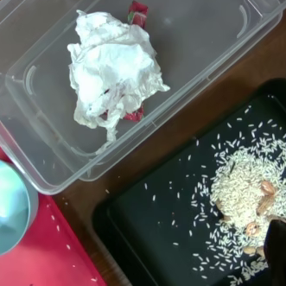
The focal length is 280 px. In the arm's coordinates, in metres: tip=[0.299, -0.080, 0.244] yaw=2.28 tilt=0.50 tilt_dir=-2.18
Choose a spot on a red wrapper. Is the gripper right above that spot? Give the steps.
Red wrapper: at (137, 13)
Where the gripper would land: (159, 168)
Gap right in the picture: about -0.023 m
Gap up in the picture: about 0.179 m
Picture right, in the arm's axes = (cos(yaw), sin(yaw)) = (cos(2.28), sin(2.28)) = (-0.651, 0.759)
Picture up, in the arm's axes = (-sin(yaw), cos(yaw)) = (-0.759, -0.651)
Move = gap right * picture right + gap up * picture up = -0.023 * (-0.651, 0.759) + 0.179 * (-0.759, -0.651) = (-0.121, -0.134) m
New position = tip + move = (0.299, -0.080) + (-0.121, -0.134) = (0.178, -0.214) m
Distance to move = sqrt((-0.121)^2 + (-0.134)^2) = 0.181 m
Lined up (within 0.02 m)? 0.181 >= 0.02, so no
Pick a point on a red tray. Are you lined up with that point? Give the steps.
Red tray: at (60, 225)
Where the gripper would land: (159, 168)
Gap right in the picture: about -0.127 m
Gap up in the picture: about -0.076 m
Picture right, in the arm's axes = (cos(yaw), sin(yaw)) = (cos(2.28), sin(2.28)) = (-0.651, 0.759)
Picture up, in the arm's axes = (-sin(yaw), cos(yaw)) = (-0.759, -0.651)
Move = gap right * picture right + gap up * picture up = -0.127 * (-0.651, 0.759) + (-0.076) * (-0.759, -0.651) = (0.140, -0.047) m
New position = tip + move = (0.299, -0.080) + (0.140, -0.047) = (0.439, -0.127) m
Distance to move = sqrt(0.140^2 + (-0.047)^2) = 0.148 m
Lined up (within 0.02 m)? 0.148 >= 0.02, so no
